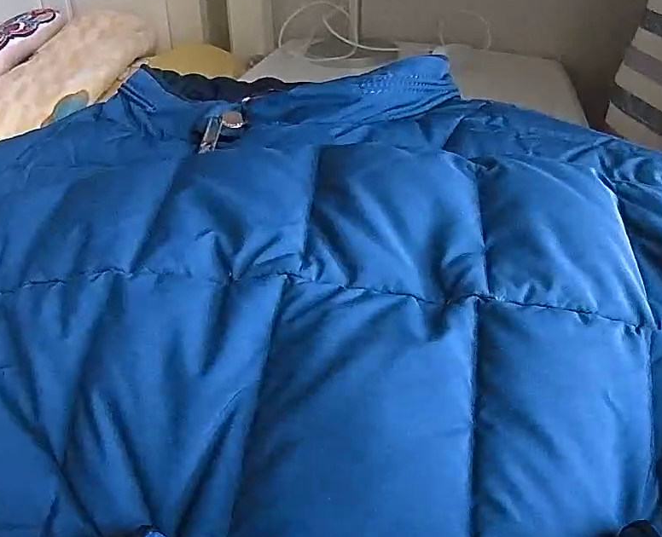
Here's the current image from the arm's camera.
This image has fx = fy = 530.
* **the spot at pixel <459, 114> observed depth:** 24.9 centimetres.
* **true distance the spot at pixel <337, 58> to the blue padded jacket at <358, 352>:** 80.9 centimetres.
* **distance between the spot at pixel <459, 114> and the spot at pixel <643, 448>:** 18.7 centimetres.
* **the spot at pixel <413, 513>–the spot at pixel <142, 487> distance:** 6.1 centimetres.
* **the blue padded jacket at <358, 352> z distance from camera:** 12.3 centimetres.
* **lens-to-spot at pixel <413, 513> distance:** 9.6 centimetres.
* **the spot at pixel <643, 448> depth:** 10.4 centimetres.
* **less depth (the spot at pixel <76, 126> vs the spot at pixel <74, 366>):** The spot at pixel <74, 366>.
